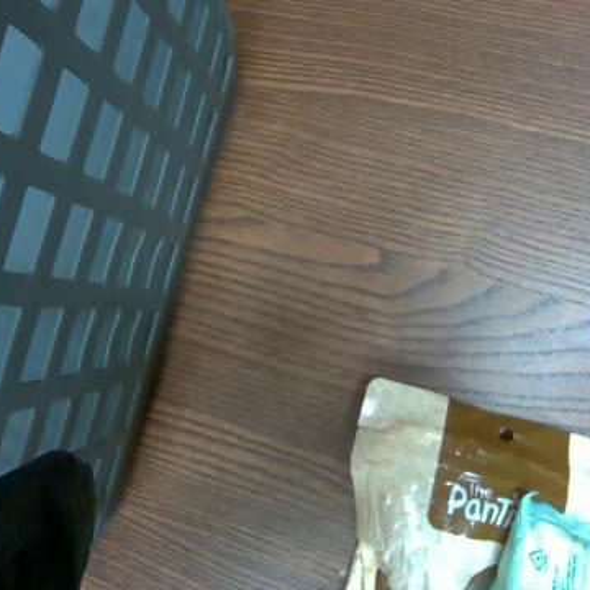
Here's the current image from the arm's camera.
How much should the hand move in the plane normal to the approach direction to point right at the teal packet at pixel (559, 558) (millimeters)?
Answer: Right by 101 mm, down by 145 mm.
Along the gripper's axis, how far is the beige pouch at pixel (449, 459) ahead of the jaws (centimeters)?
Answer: 13.3 cm.
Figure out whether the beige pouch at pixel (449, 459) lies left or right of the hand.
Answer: Right.
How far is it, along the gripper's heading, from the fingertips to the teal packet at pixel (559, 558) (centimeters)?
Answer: 9.6 cm.
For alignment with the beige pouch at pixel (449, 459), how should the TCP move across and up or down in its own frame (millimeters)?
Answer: Right by 54 mm, down by 119 mm.
